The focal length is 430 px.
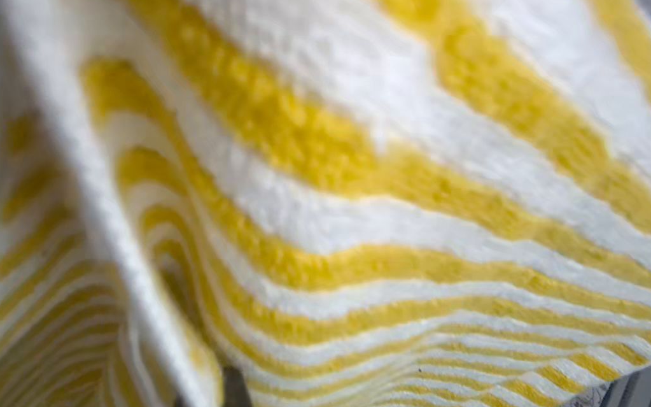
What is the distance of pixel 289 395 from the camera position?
10.6 cm

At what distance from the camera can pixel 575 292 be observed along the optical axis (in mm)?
142

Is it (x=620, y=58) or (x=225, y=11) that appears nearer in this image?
(x=225, y=11)

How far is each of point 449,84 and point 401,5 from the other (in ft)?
0.049

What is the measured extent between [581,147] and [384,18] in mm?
52

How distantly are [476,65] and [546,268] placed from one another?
74mm

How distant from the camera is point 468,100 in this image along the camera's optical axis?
6.7 cm

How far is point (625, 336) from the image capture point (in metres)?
0.183

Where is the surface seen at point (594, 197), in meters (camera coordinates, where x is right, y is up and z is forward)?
(0.052, 0.002, 0.103)

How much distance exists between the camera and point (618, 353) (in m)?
0.195

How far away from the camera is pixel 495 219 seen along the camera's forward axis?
95 mm

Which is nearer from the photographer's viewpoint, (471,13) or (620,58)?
(471,13)

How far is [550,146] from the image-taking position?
0.084 meters

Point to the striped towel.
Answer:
(297, 102)

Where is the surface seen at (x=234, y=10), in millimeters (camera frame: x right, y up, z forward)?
(-10, 20, 44)

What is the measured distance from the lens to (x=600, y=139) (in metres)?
0.089
